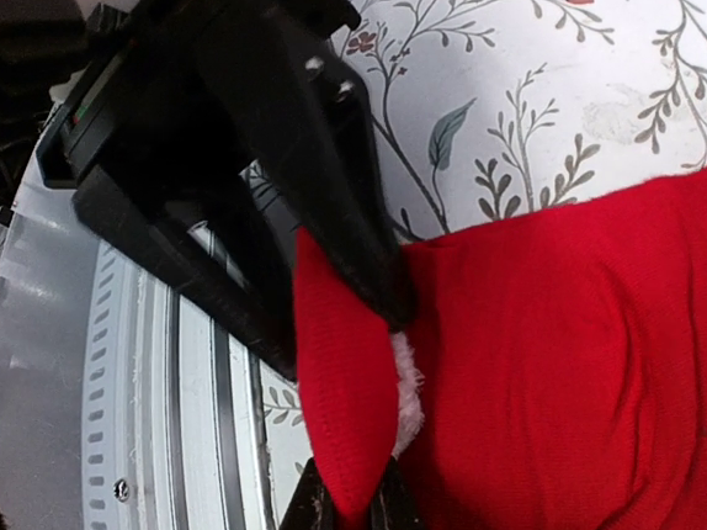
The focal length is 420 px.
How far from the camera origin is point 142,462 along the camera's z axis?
0.14 meters

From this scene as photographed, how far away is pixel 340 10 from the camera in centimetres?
11.5

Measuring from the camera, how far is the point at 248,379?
0.439 feet

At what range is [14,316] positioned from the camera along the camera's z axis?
31.7cm

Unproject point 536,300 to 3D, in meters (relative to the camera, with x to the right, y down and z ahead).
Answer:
(0.041, 0.008, 0.088)

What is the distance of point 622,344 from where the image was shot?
7.3 cm

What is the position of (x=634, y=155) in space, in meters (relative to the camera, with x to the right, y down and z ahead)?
(0.076, -0.029, 0.093)

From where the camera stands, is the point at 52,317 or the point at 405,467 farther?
the point at 52,317

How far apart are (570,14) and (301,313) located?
137 millimetres

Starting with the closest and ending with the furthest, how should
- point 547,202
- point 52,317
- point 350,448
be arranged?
point 350,448, point 547,202, point 52,317

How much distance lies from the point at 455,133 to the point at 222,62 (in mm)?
78

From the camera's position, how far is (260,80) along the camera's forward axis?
0.253 feet

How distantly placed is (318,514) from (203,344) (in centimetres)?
9.9

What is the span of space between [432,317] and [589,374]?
0.132ft

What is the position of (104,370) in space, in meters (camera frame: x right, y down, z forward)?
(-0.126, 0.054, 0.183)

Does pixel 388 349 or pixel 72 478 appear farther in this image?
pixel 72 478

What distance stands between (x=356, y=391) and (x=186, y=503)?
0.319 feet

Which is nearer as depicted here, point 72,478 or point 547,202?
point 547,202

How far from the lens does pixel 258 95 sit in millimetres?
78

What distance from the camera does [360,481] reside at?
2.87 inches

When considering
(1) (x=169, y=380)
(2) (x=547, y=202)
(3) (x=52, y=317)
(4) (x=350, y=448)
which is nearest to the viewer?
(4) (x=350, y=448)

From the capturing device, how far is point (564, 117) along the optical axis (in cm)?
10.8

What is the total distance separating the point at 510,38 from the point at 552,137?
0.05 meters
